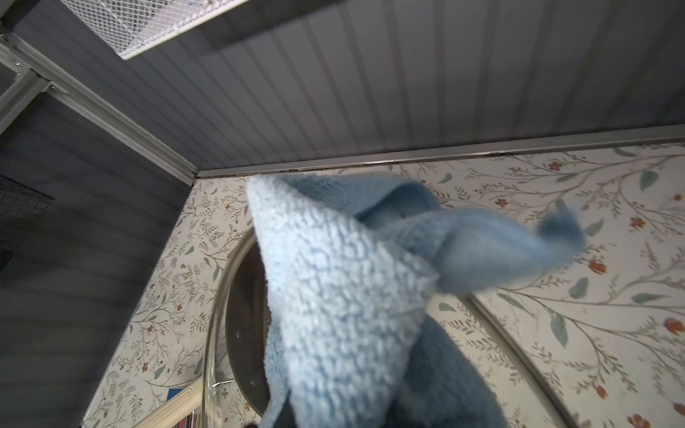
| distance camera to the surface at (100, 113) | 59.2 centimetres. |
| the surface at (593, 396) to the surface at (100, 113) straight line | 100.7 centimetres. |
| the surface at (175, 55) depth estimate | 41.9 centimetres. |
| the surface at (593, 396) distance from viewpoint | 26.1 centimetres. |
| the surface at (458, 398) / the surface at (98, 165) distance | 84.6 centimetres. |
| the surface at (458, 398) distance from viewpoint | 6.6 centimetres. |
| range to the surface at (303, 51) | 35.9 centimetres. |
